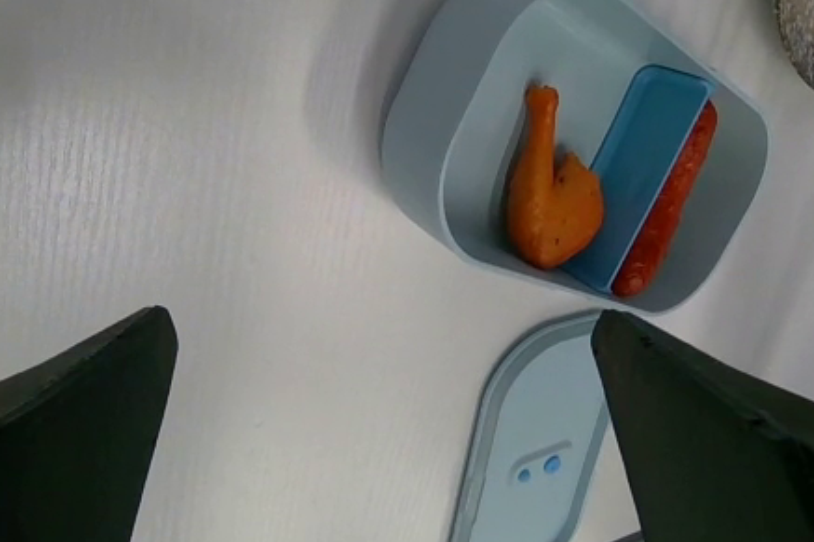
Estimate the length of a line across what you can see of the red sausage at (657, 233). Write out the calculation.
Real size: about 8.7 cm
Edge pixels: (624, 297), (716, 120)
Apparent size = sqrt((716 - 624)^2 + (297 - 120)^2) = 199 px
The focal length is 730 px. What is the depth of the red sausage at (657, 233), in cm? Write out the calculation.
Distance = focal length * real size / apparent size = 730 * 8.7 / 199 = 31.9 cm
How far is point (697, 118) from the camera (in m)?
0.297
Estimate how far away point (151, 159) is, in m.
0.214
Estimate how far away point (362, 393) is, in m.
0.306
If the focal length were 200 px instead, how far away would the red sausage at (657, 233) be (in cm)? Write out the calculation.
Distance = focal length * real size / apparent size = 200 * 8.7 / 199 = 8.7 cm
